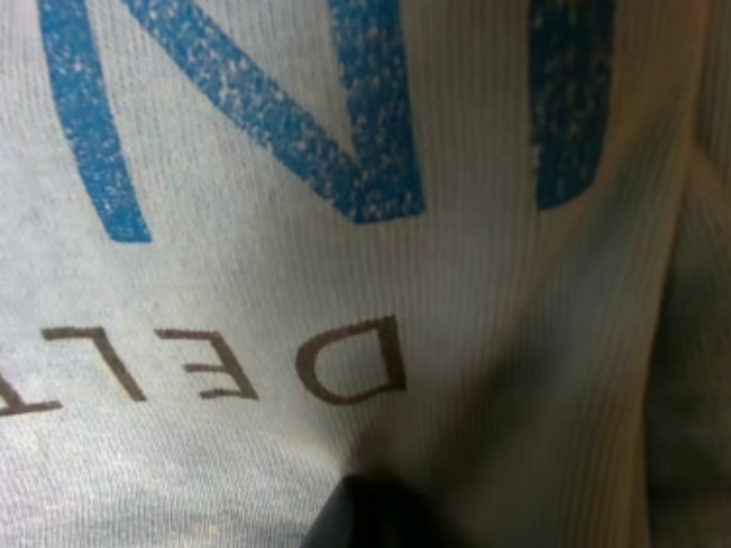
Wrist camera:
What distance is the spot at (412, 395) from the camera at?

8.4cm

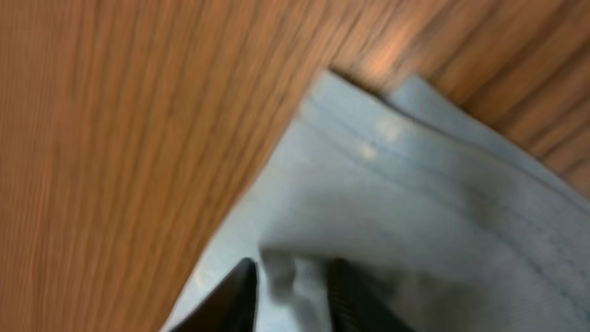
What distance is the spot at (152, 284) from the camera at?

14.9cm

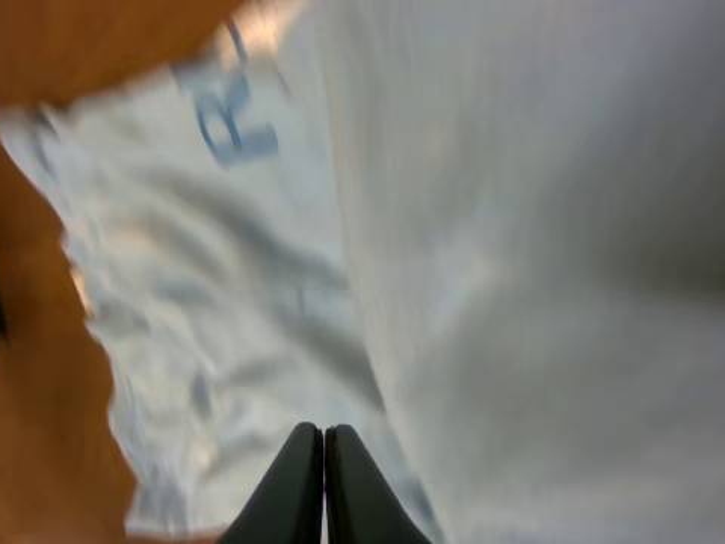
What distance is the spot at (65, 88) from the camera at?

26.0cm

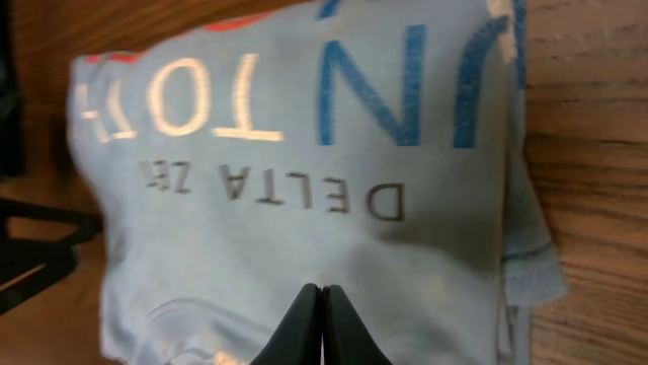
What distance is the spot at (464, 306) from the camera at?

12.5cm

